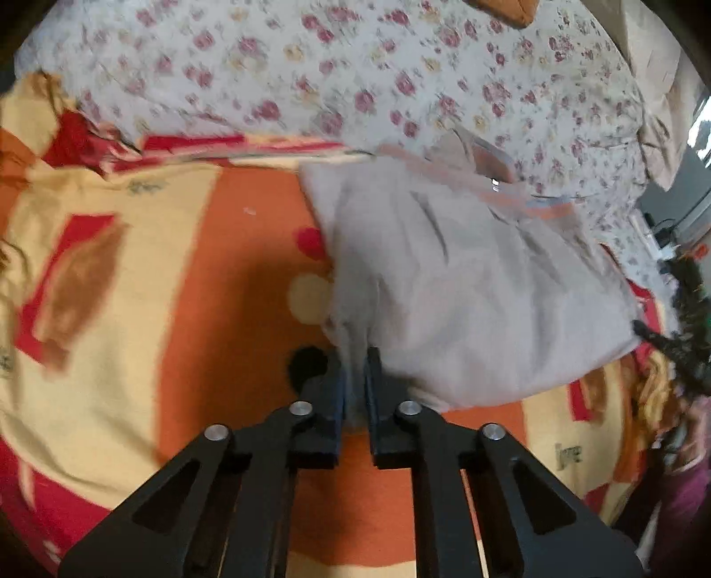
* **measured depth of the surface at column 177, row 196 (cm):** 20
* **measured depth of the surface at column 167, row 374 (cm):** 12
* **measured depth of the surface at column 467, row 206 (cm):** 23
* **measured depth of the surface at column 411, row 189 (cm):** 22
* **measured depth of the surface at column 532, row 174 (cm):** 35
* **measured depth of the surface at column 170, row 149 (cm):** 22
